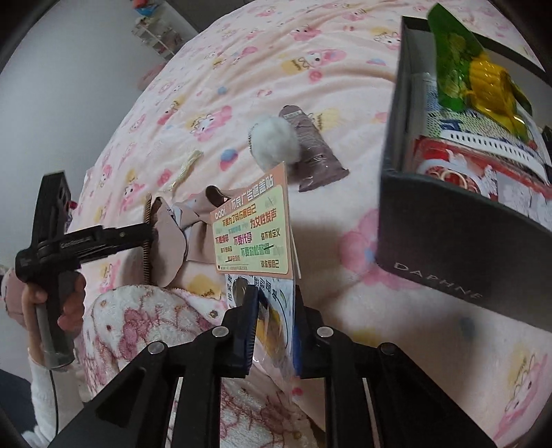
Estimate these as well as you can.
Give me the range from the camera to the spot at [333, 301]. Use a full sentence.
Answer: The distance from the camera to the spot at [333, 301] is 139 mm.
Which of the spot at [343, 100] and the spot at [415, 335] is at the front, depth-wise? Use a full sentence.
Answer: The nearer to the camera, of the spot at [343, 100] and the spot at [415, 335], is the spot at [415, 335].
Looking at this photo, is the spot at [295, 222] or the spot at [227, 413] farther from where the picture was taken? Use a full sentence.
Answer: Given the spot at [295, 222] and the spot at [227, 413], the farther one from the lens is the spot at [295, 222].
